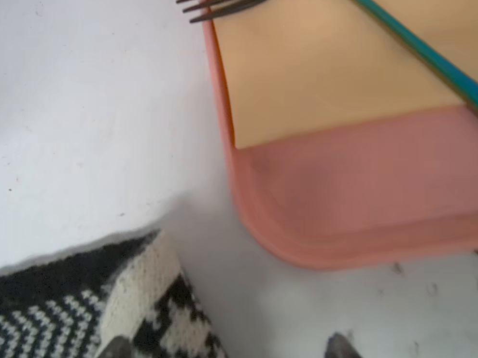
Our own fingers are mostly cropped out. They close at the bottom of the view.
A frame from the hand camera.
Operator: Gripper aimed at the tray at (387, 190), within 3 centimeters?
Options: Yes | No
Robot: No
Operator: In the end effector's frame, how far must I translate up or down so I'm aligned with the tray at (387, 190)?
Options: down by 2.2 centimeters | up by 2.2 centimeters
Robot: up by 2.2 centimeters
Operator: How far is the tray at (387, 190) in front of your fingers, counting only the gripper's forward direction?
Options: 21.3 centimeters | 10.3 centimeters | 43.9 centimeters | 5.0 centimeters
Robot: 5.0 centimeters
